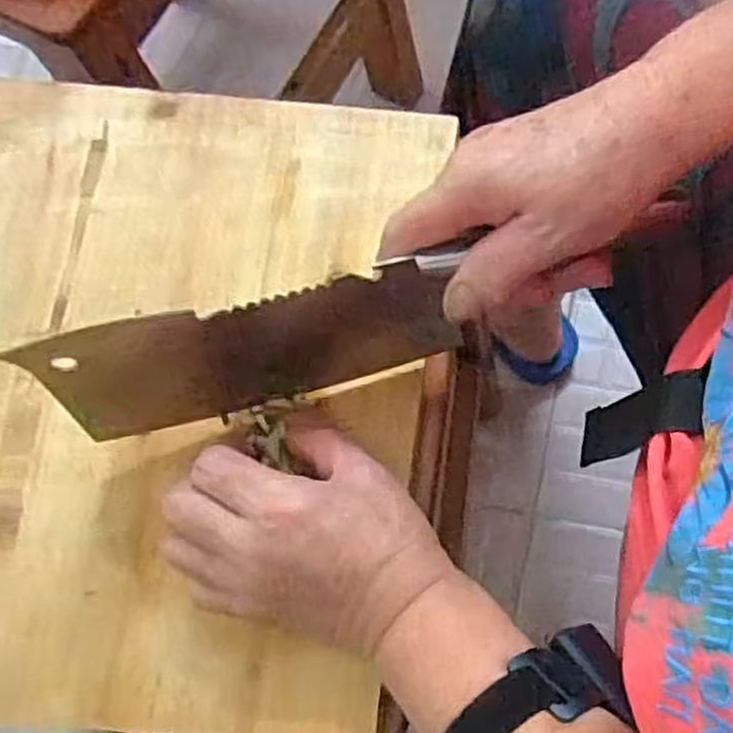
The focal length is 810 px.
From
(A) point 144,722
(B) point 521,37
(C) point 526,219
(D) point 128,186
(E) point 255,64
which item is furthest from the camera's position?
(E) point 255,64

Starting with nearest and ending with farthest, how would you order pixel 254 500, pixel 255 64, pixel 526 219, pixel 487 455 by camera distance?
1. pixel 526 219
2. pixel 254 500
3. pixel 487 455
4. pixel 255 64

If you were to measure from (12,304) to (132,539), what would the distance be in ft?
0.501

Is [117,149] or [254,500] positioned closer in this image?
[254,500]

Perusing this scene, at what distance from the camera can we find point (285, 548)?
351 mm

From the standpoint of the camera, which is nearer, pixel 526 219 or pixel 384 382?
pixel 526 219

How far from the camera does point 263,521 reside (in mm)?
353

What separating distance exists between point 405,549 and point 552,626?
1.473 ft

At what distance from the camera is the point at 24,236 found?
0.513 meters

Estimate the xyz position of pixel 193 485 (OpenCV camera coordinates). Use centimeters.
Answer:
(-7.5, 5.6, 38.0)

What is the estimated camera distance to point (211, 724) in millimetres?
390

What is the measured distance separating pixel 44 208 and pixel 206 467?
21.7cm

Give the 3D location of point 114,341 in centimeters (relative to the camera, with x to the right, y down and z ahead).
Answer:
(-10.1, -0.7, 36.9)

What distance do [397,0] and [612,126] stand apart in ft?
2.182

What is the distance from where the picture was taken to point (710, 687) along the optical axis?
0.192m

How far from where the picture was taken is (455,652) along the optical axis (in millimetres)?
308

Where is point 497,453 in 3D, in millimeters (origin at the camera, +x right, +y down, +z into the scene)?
(141, 95, 844)

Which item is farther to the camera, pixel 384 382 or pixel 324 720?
pixel 384 382

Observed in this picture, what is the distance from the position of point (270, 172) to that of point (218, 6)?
64.3 centimetres

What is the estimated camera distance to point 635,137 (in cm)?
31.3

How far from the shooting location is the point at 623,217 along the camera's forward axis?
1.064 ft

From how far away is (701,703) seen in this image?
0.194 metres

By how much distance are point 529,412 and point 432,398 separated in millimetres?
436
